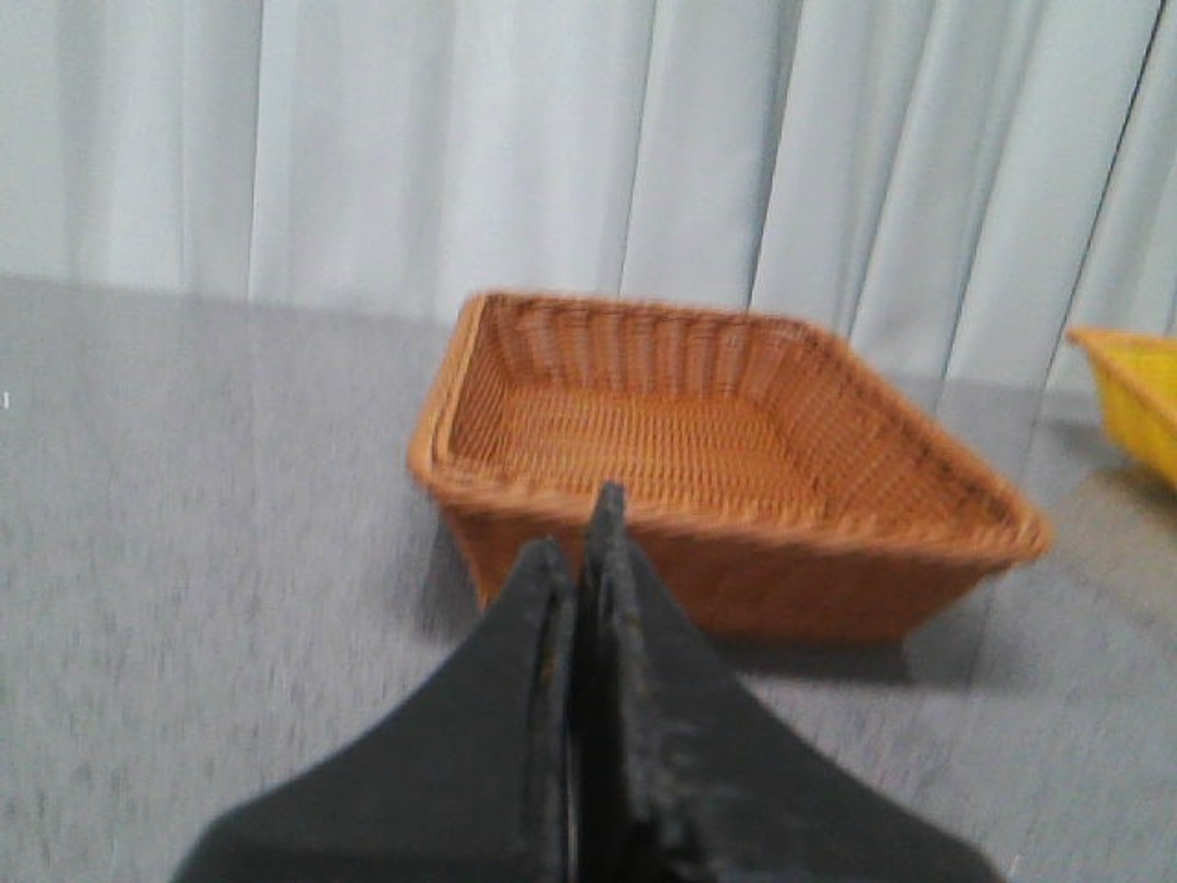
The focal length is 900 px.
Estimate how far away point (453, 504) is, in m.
0.305
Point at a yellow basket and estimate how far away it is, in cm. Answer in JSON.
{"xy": [1137, 409], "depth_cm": 58.3}
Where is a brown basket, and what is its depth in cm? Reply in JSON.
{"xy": [765, 460], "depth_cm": 52.9}
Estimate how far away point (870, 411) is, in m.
0.484
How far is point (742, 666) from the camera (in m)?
0.344
